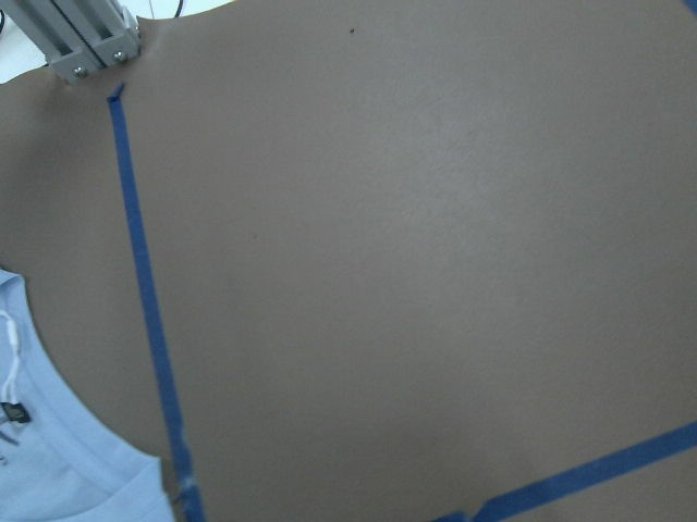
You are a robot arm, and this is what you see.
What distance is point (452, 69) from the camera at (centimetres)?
About 34.2 cm.

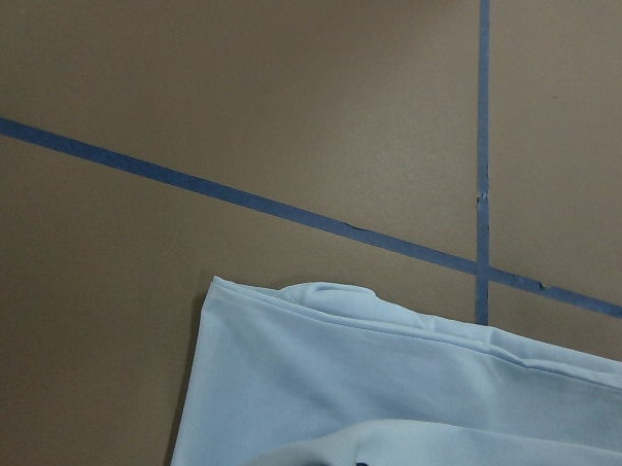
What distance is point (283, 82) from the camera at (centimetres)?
About 34.0 cm.

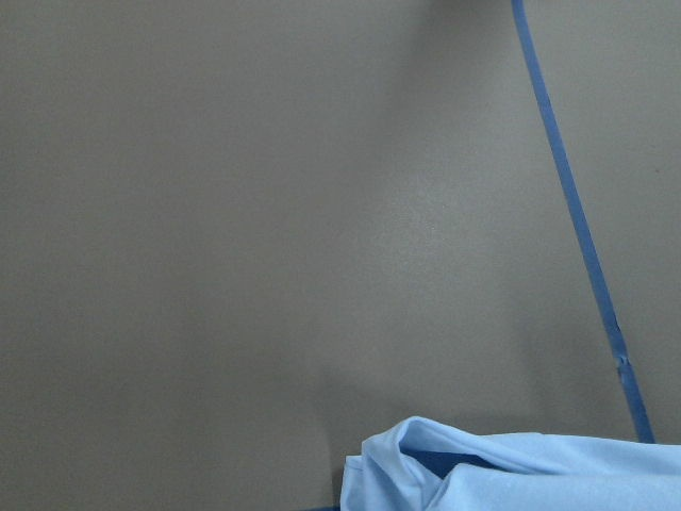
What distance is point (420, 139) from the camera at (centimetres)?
About 31.4 cm.

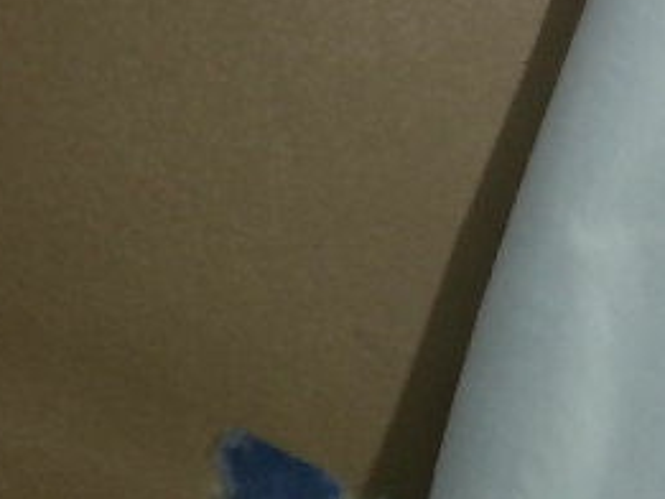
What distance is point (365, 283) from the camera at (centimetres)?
About 15.6 cm.

